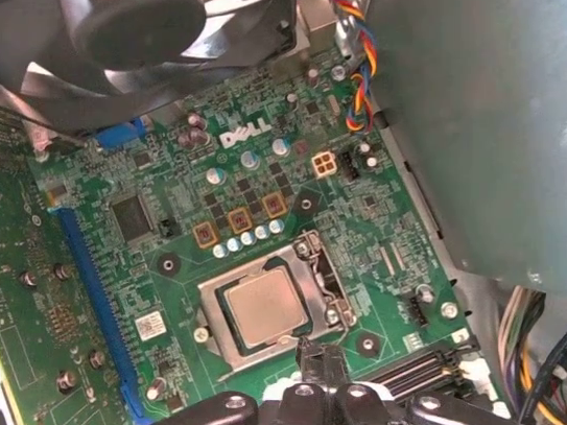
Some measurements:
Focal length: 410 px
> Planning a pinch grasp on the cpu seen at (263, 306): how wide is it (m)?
0.032 m
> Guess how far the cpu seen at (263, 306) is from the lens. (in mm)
198 mm
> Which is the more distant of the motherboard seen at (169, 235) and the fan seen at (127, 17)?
The motherboard
